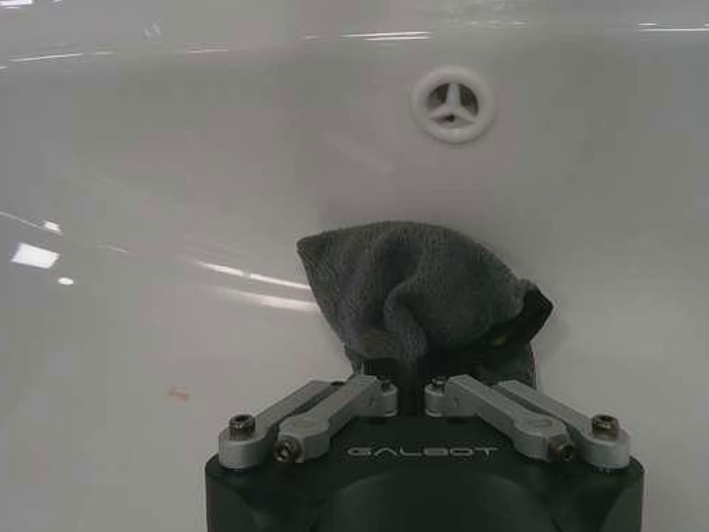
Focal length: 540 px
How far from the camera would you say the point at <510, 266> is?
approx. 22.3 centimeters
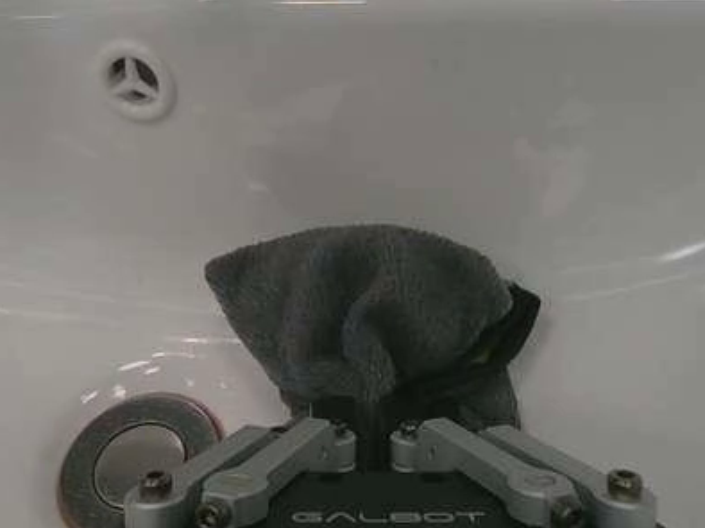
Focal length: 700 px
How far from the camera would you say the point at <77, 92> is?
approx. 24.1 centimeters
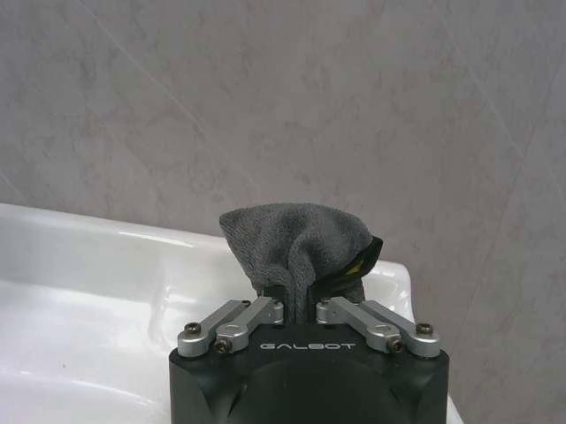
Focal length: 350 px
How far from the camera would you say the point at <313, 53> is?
approx. 27.9 centimeters
